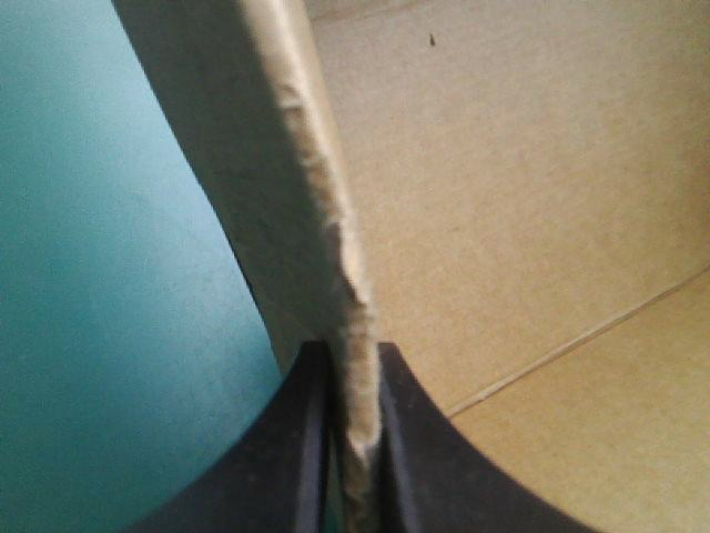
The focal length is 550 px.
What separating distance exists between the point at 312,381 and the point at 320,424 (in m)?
0.01

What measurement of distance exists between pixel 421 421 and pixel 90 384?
327mm

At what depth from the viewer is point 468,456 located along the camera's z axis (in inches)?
2.97

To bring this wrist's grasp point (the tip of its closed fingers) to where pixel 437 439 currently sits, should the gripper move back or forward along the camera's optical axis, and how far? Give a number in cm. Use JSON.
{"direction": "back", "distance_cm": 4.0}

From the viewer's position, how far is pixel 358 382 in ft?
0.33

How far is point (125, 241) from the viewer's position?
39.3 cm

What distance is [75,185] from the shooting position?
40.5 centimetres

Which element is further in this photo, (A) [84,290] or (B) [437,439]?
(A) [84,290]

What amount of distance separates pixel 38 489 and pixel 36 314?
0.11m

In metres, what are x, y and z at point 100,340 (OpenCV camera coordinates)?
(-0.165, 0.066, 0.364)

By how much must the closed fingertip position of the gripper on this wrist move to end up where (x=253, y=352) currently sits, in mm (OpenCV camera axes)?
(-68, 46, 255)

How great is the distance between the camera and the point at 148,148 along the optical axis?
426mm

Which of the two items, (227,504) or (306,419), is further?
(306,419)

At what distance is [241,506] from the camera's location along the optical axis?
0.205 feet

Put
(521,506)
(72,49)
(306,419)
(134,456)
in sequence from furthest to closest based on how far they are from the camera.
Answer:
(72,49), (134,456), (306,419), (521,506)

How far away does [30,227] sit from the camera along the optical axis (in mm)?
388

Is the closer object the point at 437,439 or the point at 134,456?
the point at 437,439

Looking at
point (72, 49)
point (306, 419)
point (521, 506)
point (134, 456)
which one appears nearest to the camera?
point (521, 506)

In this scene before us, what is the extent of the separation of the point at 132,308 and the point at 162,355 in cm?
4.0

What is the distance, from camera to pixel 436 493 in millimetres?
66

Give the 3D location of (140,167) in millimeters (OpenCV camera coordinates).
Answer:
(-160, -55, 419)

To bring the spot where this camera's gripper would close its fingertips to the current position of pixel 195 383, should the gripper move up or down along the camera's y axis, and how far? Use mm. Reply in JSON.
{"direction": "down", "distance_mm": 63}

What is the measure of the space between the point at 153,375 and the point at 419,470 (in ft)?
1.07

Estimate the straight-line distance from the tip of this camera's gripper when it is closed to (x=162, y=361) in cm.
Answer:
27.9

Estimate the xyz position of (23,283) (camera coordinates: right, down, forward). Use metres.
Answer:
(-0.219, 0.030, 0.371)

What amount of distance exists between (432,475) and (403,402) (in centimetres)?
2.0

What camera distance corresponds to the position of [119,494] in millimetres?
332
